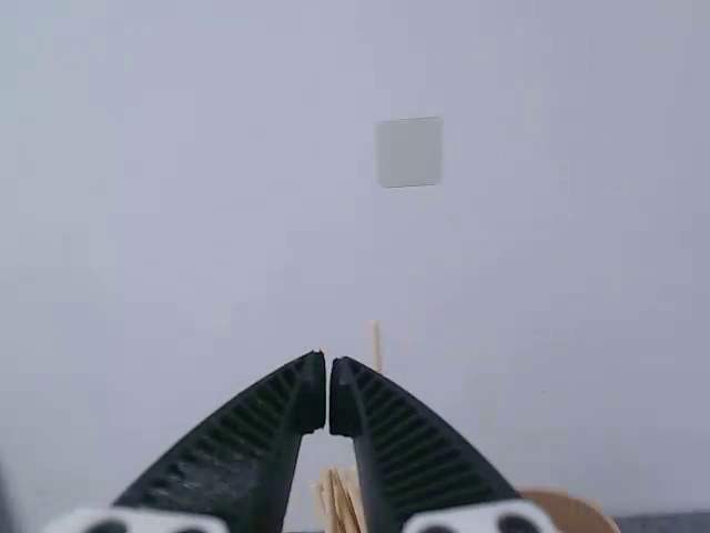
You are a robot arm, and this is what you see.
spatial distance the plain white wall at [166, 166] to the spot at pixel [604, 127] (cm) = 38.3
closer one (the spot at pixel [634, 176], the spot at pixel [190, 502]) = spot at pixel [190, 502]
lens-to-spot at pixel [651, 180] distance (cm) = 40.8
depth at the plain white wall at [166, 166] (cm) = 46.7
